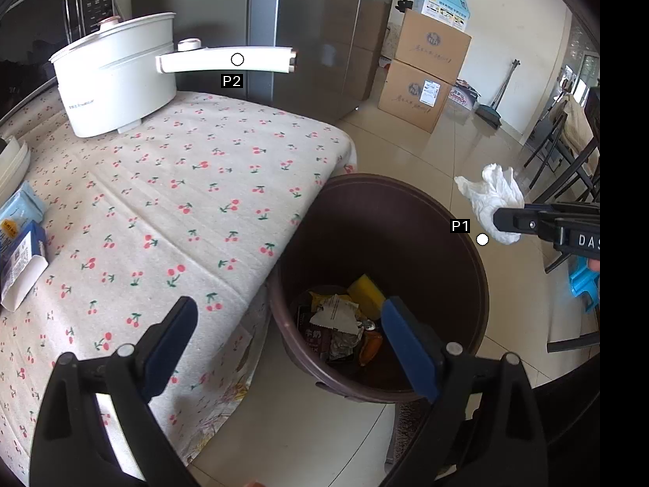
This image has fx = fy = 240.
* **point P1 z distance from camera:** 66.6 centimetres
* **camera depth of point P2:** 24.7 centimetres
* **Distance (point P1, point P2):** 86.9 centimetres
